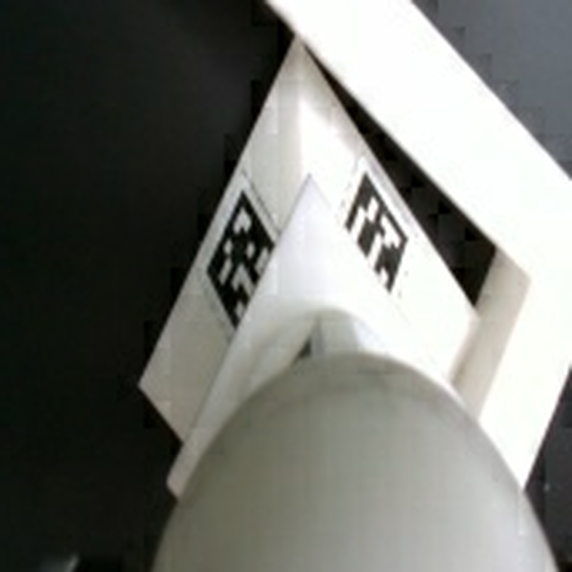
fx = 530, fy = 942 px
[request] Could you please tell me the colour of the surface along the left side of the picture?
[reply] The surface along the left side is black.
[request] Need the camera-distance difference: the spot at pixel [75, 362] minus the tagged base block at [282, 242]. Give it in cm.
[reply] 7.0
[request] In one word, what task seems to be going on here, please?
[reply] Assembly
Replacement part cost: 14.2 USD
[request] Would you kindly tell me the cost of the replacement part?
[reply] The replacement part costs 14.2 USD.
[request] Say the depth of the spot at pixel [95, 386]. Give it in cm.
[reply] 20.2
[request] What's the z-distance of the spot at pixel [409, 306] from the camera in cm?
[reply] 18.4
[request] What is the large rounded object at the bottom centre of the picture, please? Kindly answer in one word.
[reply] Bulb
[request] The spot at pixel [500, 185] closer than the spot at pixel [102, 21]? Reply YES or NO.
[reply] YES
